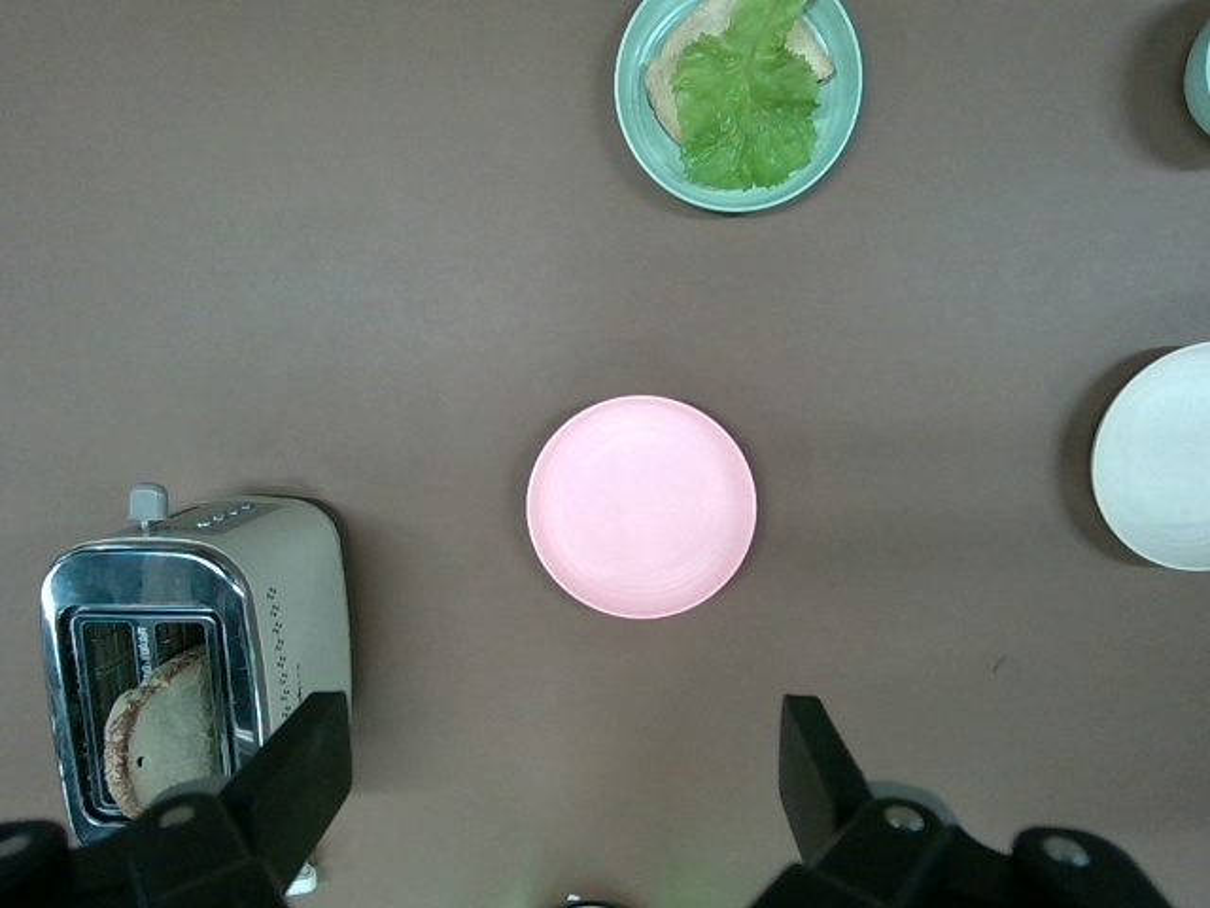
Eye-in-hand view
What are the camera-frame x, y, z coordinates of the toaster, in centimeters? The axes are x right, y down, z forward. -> (-25.5, 7.9, 49.8)
